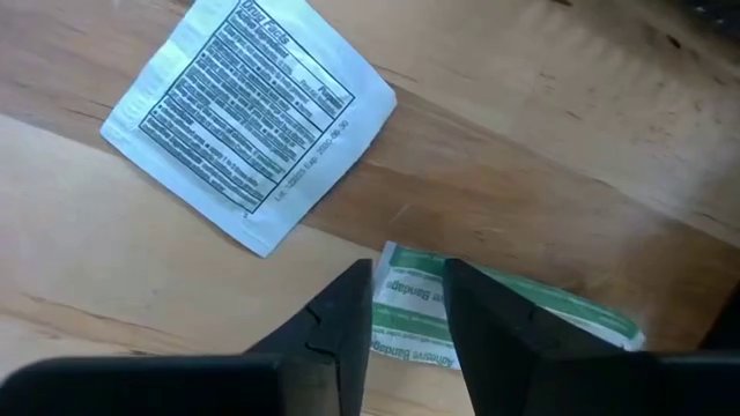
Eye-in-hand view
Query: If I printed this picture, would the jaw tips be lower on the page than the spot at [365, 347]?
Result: No.
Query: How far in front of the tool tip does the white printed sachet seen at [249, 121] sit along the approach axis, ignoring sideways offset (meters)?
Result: 0.007 meters along the approach axis.
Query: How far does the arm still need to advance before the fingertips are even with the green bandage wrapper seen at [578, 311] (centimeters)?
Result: The green bandage wrapper seen at [578, 311]: 0.9 centimeters.
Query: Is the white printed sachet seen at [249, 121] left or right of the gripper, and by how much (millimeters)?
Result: 45 millimeters to the left, roughly.
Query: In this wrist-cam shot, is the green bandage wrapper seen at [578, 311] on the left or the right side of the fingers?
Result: Pretty sure it's right.
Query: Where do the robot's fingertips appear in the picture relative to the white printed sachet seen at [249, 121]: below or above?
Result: In the picture, the robot's fingertips are below the white printed sachet seen at [249, 121].
